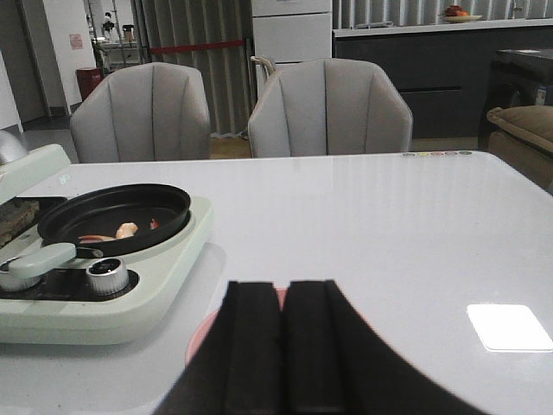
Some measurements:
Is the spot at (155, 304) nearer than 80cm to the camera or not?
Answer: Yes.
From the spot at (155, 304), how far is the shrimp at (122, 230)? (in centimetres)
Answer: 14.7
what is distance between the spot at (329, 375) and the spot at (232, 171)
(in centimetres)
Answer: 78.3
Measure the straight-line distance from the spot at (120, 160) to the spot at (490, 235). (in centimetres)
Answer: 130.9
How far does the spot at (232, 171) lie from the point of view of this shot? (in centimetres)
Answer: 84.8
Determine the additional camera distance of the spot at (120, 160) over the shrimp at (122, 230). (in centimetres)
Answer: 104.6
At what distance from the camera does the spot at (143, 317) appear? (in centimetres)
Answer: 35.9
